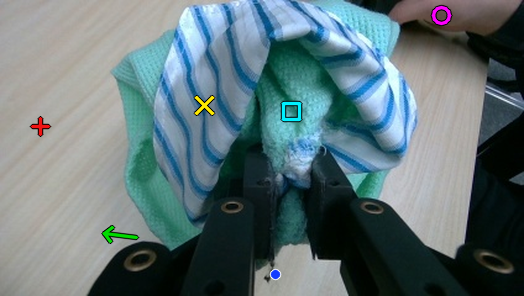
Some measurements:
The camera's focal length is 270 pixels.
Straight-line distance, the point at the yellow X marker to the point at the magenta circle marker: 31.2 centimeters.
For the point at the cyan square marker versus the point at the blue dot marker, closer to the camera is the point at the cyan square marker.
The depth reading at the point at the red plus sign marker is 23.3 centimeters.
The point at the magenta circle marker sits 28.1 centimeters from the camera.
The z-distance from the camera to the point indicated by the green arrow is 20.5 centimeters.
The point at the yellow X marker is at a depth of 8.6 centimeters.
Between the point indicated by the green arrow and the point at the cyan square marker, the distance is 19.1 centimeters.
